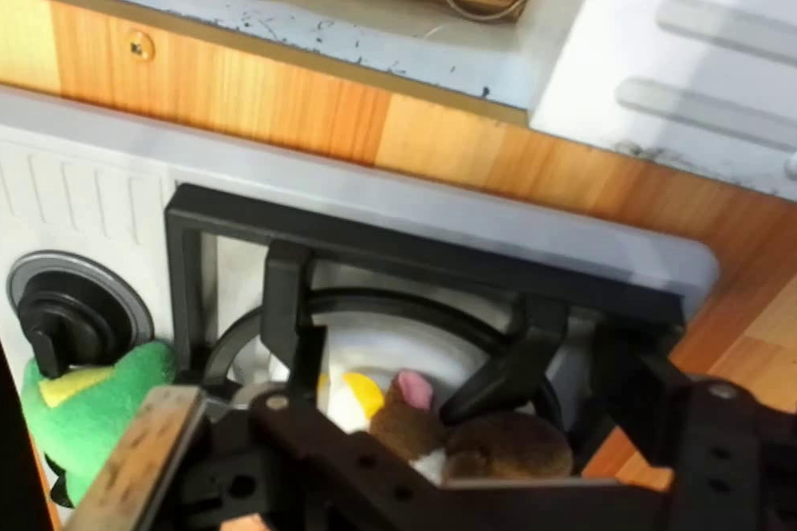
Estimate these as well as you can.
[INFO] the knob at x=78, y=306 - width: 32 mm
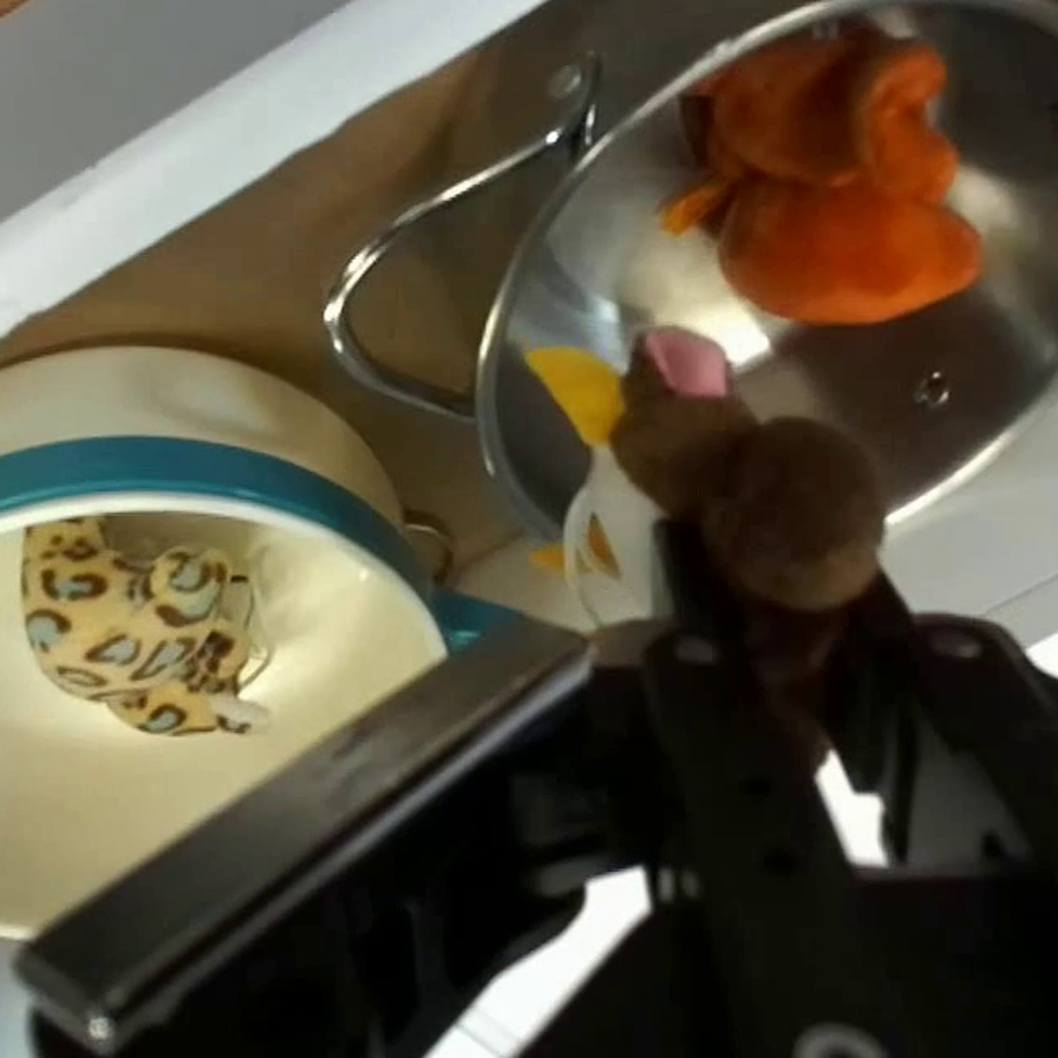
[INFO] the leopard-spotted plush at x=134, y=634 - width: 53 mm
